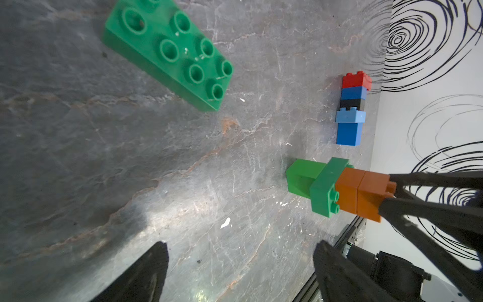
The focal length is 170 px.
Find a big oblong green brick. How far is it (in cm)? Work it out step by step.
Position in the image: (170, 49)
Edges: (153, 76), (191, 22)
Size in the image = √((191 − 153)² + (76 − 22)²) = 66 px
Actual size ≈ 3.3 cm
Depth = focal length × actual size ÷ size in the image = 170 × 3.3 ÷ 66 = 8.5 cm
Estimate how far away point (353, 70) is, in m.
0.339
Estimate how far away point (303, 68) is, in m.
0.210
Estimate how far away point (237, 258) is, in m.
0.171
